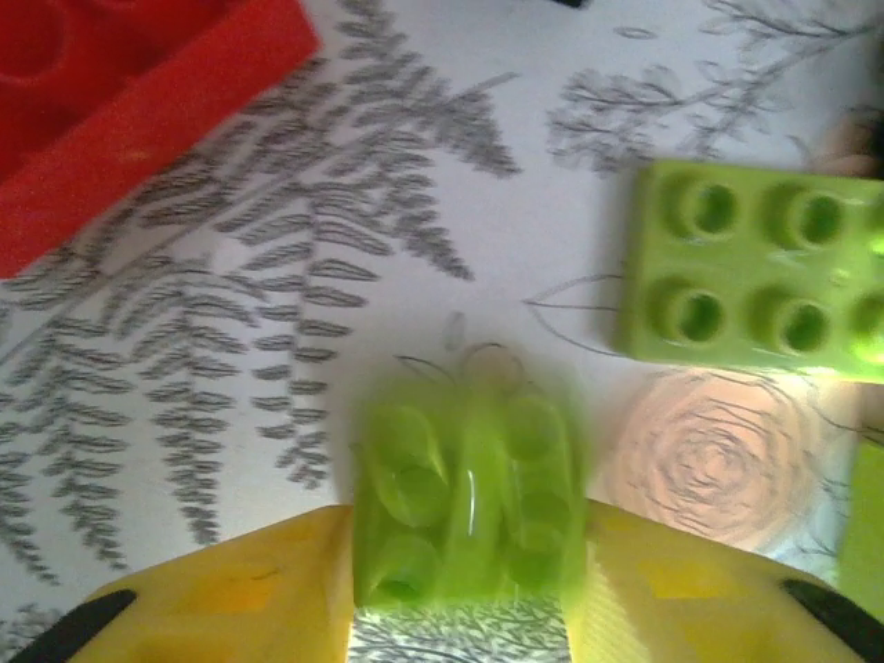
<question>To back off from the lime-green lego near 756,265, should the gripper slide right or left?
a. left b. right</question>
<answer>a</answer>
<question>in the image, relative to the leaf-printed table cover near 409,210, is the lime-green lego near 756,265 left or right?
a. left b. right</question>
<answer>b</answer>
